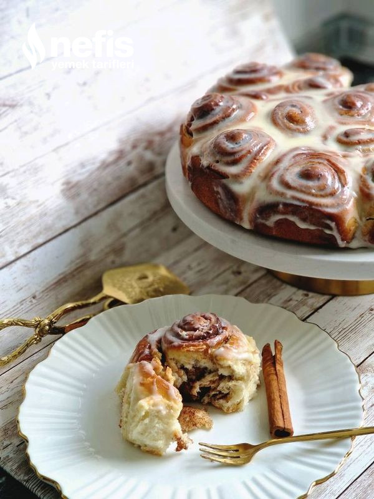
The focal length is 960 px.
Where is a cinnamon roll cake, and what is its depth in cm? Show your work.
Location: (184, 378)
Endpoints: (121, 425), (243, 334)
Apparent span = √((243 − 121)² + (425 − 334)²) = 152 px
Actual span ≈ 9.8 cm
Distance from the camera = focal length × actual span / apparent span = 960 × 9.8 / 152 = 61.9 cm
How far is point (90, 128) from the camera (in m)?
0.763
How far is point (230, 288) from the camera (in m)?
0.763
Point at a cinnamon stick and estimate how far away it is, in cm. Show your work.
Location: (276, 391)
Endpoints: (268, 343), (281, 436)
Apparent span = √((281 − 268)² + (436 − 343)²) = 94 px
Actual span ≈ 6.0 cm
Distance from the camera = focal length × actual span / apparent span = 960 × 6.0 / 94 = 61.3 cm
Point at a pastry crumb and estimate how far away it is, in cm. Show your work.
Location: (194, 418)
Endpoints: (179, 416), (212, 421)
Apparent span = √((212 − 179)² + (421 − 416)²) = 33 px
Actual span ≈ 2.2 cm
Distance from the camera = focal length × actual span / apparent span = 960 × 2.2 / 33 = 64.0 cm
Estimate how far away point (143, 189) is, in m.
0.805
